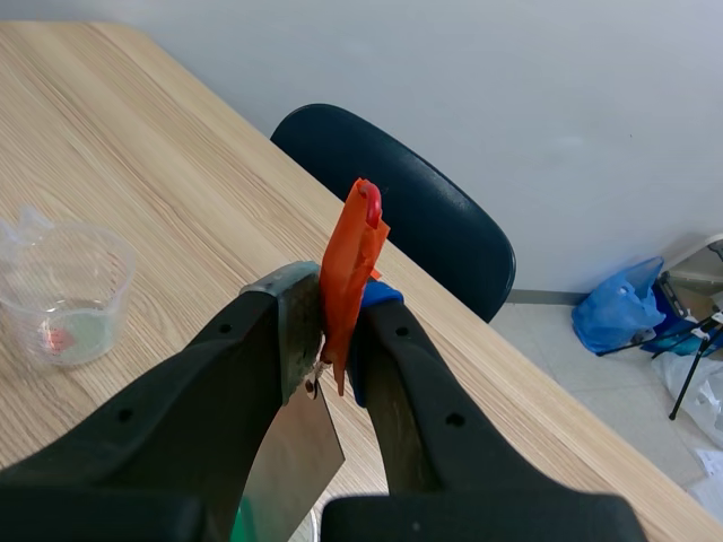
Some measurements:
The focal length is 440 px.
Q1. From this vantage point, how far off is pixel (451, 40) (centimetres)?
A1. 93.7

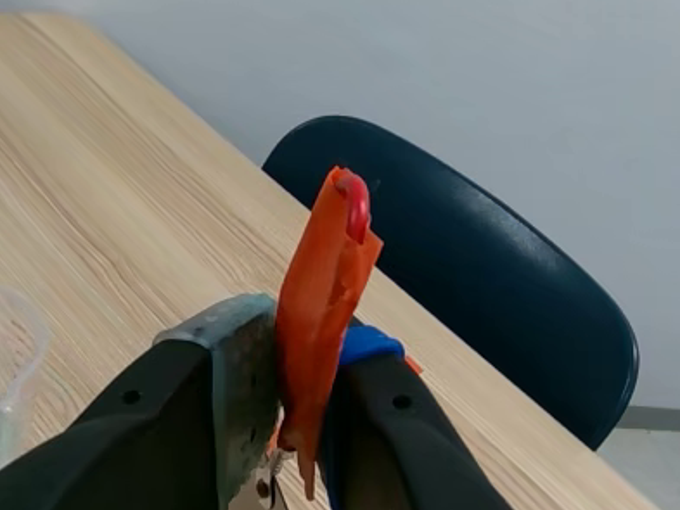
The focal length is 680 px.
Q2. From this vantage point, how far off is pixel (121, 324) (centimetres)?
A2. 50.0

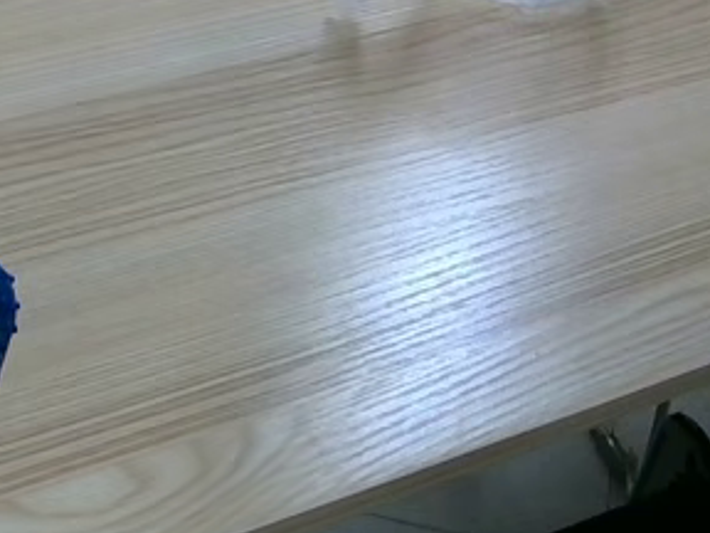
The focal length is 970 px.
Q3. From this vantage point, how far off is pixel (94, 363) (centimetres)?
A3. 32.0

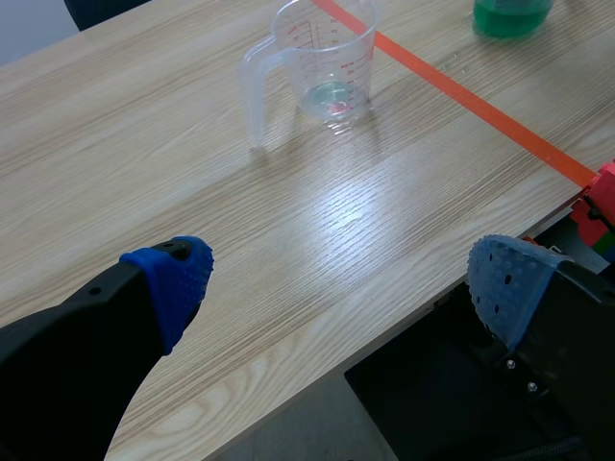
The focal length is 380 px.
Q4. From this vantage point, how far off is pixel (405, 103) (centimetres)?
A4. 37.4

